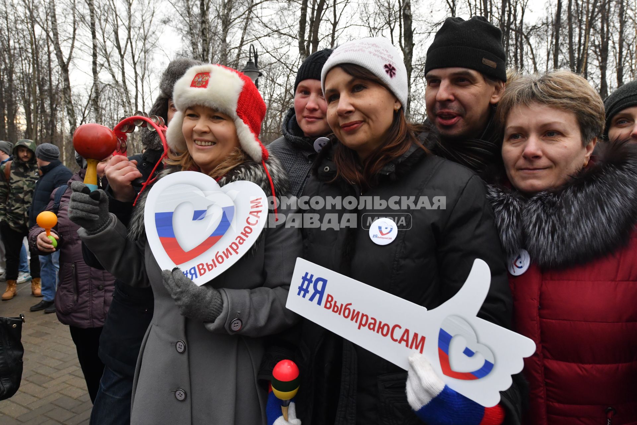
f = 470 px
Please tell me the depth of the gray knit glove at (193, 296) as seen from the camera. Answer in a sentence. In this image, the depth of the gray knit glove at (193, 296) is roughly 106.2 cm.
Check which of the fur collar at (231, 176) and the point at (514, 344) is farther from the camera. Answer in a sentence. Depth comparison of the fur collar at (231, 176) and the point at (514, 344): the farther is the fur collar at (231, 176).
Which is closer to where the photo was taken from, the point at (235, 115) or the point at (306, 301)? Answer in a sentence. In the comparison between the point at (235, 115) and the point at (306, 301), the closer to the camera is the point at (306, 301).
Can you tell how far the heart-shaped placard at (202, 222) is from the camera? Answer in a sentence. From where the picture was taken, the heart-shaped placard at (202, 222) is about 118.0 cm away.
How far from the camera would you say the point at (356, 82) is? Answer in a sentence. The point at (356, 82) sits 111.5 cm from the camera.
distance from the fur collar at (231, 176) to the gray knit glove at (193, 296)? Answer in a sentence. A straight line from the fur collar at (231, 176) to the gray knit glove at (193, 296) would be 32.9 cm long.
